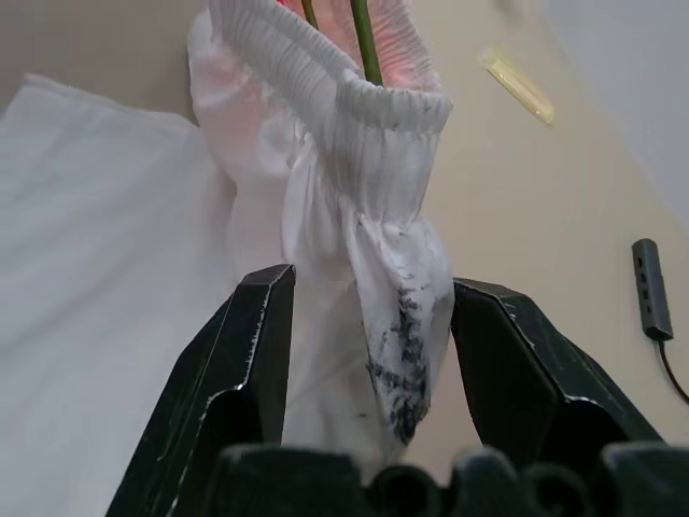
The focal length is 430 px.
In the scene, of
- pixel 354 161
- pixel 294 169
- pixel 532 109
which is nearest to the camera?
pixel 354 161

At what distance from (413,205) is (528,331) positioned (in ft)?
0.105

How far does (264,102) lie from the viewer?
5.43 inches

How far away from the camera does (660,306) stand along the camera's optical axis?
43.5cm

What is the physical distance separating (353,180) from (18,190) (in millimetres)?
240

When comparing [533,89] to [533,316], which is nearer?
[533,316]

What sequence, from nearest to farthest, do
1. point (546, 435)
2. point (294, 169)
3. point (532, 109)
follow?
point (546, 435), point (294, 169), point (532, 109)

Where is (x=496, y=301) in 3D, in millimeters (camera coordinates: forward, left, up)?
(75, -27, -8)

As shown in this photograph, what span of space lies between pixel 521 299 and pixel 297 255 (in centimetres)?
5.9

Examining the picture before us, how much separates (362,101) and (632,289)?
0.490 meters

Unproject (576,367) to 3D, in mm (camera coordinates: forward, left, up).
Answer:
(63, -35, -17)

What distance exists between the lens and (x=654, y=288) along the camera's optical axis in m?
0.448

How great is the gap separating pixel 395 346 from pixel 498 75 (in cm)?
60.4

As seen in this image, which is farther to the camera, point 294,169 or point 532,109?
point 532,109

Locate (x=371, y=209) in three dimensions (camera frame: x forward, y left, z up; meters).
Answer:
(0.085, -0.006, 0.009)

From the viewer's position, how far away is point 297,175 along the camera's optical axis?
113 mm

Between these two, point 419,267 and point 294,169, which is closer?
point 419,267

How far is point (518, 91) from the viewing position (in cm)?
58.4

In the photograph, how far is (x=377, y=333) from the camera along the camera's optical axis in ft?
0.256

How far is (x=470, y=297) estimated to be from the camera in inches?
3.10

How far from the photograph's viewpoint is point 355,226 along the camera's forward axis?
3.39 inches

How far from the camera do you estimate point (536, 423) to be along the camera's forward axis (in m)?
0.063
